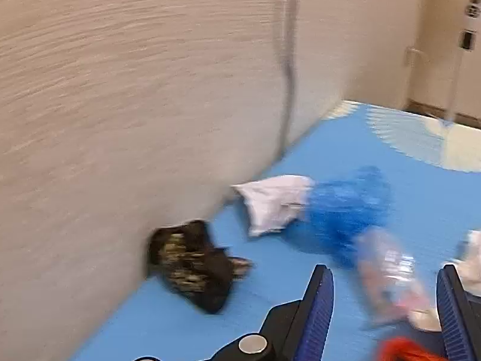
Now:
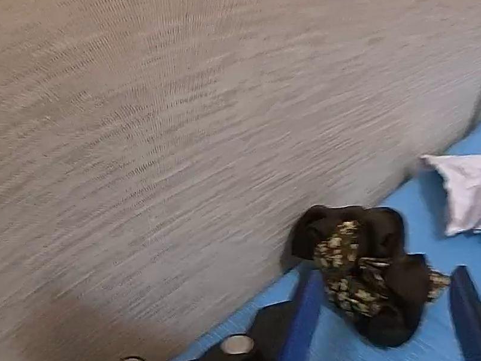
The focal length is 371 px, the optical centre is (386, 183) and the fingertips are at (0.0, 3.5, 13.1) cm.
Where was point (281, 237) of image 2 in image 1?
[136, 253]
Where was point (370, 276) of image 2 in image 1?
[191, 263]
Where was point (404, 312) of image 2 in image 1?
[220, 285]
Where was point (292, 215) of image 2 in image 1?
[140, 237]
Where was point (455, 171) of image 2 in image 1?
[256, 192]
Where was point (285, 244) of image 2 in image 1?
[142, 258]
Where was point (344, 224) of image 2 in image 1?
[175, 235]
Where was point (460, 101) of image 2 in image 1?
[262, 138]
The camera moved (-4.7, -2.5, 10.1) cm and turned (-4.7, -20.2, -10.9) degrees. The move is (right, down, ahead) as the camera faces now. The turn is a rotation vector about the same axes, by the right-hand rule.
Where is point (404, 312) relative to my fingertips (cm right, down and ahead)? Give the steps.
Same point in image 1: (220, 285)
Lens distortion: large, but it mostly cancels out here
Corrected for the turn = (220, 285) rotated by (4.7, 20.2, 10.9) degrees = (350, 227)
Shift in y = 227 - 312 = -85 px
Pixels from centre = 227 - 183 = 44 px
Depth = (focal length × move down - pixels from centre × move ahead) / shift = (371 × (-2.5) - 44 × 10.1) / (-85) = (-927.5 - 444.4) / (-85) = -1371.9 / (-85) = 16.1 cm
Right of the camera ≈ 0.8 cm
Down from the camera ≈ 5.8 cm
From the fingertips = (right, down, depth) - fingertips = (0.8, 5.8, 16.1) - (0.0, 3.5, 13.1) = (0.8, 2.3, 3.0) cm
Between the fingers? no
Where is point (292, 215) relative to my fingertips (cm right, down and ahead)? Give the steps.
Same point in image 1: (140, 237)
Lens distortion: large, but it mostly cancels out here
Corrected for the turn = (140, 237) rotated by (4.7, 20.2, 10.9) degrees = (296, 172)
Shift in y = 172 - 215 = -43 px
Pixels from centre = 172 - 183 = -11 px
Depth = (focal length × move down - pixels from centre × move ahead) / shift = (371 × (-2.5) - (-11) × 10.1) / (-43) = (-927.5 - (-111.1)) / (-43) = -816.4 / (-43) = 19.0 cm
Right of the camera ≈ -5.0 cm
Down from the camera ≈ 1.7 cm
From the fingertips = (right, down, depth) - fingertips = (-5.0, 1.7, 19.0) - (0.0, 3.5, 13.1) = (-5.0, -1.8, 5.9) cm
Between the fingers? no
